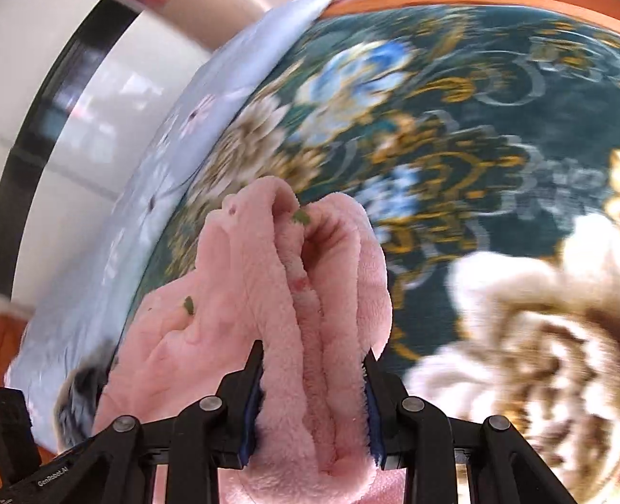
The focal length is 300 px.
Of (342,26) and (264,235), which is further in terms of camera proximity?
(342,26)

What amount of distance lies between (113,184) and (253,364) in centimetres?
171.1

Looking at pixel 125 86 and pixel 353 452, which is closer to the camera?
pixel 353 452

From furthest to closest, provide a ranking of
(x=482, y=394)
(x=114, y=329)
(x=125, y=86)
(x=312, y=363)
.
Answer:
(x=125, y=86)
(x=114, y=329)
(x=482, y=394)
(x=312, y=363)

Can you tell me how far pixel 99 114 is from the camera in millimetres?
1118

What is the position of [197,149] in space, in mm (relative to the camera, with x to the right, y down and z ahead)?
(-219, -204, 526)

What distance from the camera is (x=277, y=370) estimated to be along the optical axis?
94 mm

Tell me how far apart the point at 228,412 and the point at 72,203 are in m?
1.810

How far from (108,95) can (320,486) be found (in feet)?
5.593

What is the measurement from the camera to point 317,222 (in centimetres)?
14.6

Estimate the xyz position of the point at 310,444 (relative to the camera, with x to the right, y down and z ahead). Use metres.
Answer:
(0.000, 0.060, 0.078)

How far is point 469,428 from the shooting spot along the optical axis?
69 millimetres

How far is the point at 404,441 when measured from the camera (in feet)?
0.222

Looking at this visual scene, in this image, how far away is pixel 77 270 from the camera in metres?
1.070

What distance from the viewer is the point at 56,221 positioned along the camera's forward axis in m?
1.238

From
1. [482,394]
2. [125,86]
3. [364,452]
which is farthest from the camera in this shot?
[125,86]

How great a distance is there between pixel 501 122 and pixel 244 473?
28.0 centimetres

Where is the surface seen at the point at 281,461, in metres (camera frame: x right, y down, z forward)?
(-0.009, 0.064, 0.074)

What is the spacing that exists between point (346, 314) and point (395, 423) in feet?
0.171

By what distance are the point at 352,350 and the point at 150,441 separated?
78 mm

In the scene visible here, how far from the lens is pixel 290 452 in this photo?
75 millimetres

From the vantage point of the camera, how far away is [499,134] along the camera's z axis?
0.189 m

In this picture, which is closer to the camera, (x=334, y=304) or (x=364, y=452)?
(x=364, y=452)
